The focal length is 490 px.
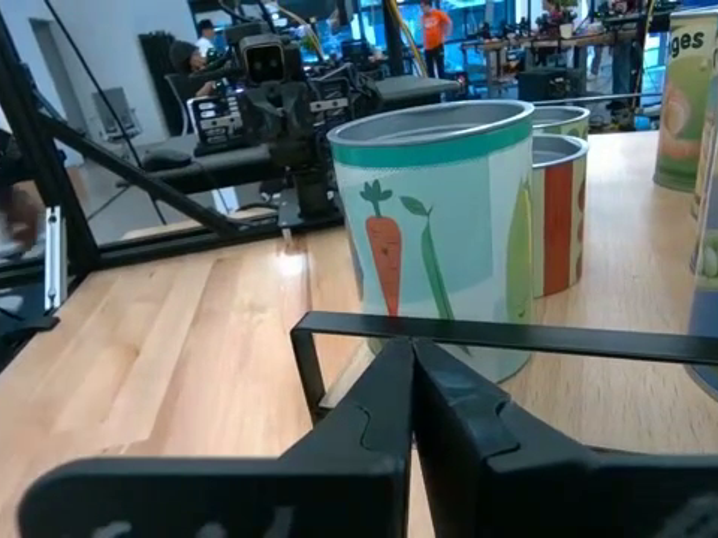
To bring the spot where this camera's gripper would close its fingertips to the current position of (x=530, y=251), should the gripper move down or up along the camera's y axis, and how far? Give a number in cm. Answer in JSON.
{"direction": "up", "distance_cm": 2.5}

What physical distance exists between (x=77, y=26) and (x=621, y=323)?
5.537 m

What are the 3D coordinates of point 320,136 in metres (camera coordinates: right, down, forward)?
(-0.053, -0.186, 0.685)

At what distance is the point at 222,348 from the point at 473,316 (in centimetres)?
38.7

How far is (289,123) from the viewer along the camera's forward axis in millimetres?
565

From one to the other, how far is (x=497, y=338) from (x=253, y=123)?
496mm

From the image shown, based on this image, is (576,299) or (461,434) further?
(576,299)

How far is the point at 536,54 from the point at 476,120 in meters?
4.534

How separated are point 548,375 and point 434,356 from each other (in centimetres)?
8.9

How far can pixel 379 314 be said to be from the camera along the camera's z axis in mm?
167

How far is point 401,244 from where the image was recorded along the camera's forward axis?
5.78 inches

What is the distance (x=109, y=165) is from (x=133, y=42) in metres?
4.724

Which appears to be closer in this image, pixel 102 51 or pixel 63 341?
pixel 63 341

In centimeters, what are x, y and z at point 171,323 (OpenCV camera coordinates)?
(-21.4, 6.2, 55.7)

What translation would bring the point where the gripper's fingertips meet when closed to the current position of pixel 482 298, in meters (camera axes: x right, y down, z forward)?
(0.026, -0.010, 0.043)

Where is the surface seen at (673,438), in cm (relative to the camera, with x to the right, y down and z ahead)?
(8.9, 4.8, 13.3)

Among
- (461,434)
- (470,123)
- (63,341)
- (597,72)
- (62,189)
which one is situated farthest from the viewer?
(597,72)

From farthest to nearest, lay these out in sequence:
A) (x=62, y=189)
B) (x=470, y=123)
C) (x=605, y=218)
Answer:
(x=62, y=189)
(x=605, y=218)
(x=470, y=123)

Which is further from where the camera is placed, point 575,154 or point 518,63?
point 518,63

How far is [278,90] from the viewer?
568 mm

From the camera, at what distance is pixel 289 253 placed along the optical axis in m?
0.697

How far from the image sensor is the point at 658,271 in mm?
213

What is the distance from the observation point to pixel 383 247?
150mm

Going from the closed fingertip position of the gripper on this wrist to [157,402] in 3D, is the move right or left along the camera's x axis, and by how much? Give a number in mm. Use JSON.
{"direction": "left", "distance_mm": 189}

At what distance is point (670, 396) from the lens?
145mm

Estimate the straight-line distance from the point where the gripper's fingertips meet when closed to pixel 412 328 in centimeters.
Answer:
4.1

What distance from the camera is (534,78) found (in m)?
3.936
